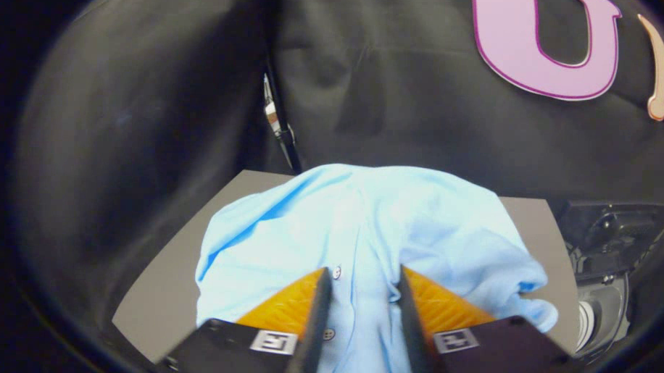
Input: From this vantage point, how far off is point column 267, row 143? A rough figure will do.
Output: 41 centimeters
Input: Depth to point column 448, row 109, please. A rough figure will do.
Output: 34 centimeters
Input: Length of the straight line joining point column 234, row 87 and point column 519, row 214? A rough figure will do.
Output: 42 centimeters
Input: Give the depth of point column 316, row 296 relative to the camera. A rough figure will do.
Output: 11 centimeters
